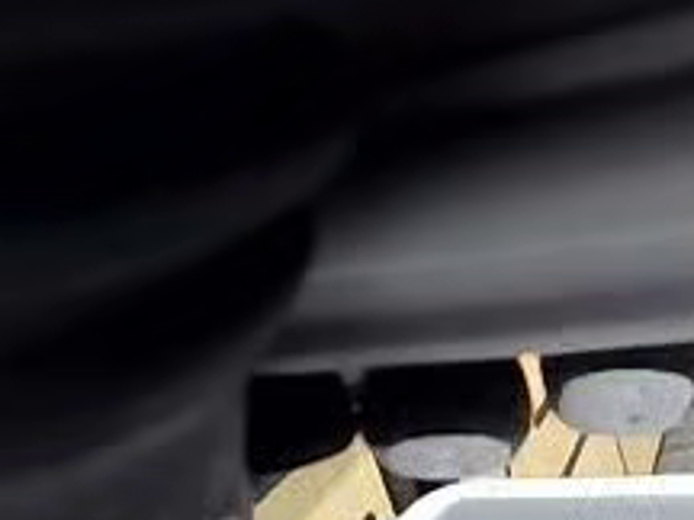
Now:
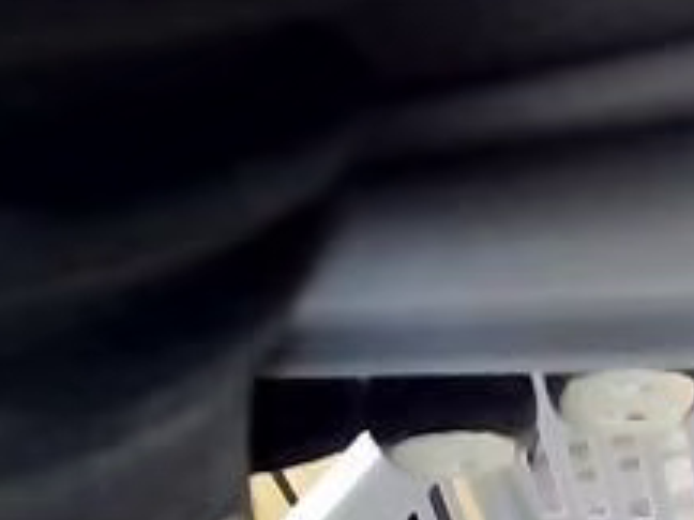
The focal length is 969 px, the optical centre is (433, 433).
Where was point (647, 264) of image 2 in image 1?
moved
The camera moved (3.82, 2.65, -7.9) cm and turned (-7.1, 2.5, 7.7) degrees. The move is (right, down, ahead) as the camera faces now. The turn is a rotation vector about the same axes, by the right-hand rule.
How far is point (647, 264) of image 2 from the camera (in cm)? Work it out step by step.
Match in image 1: it moved, so can't triangulate
Depth ≈ 6.2 cm
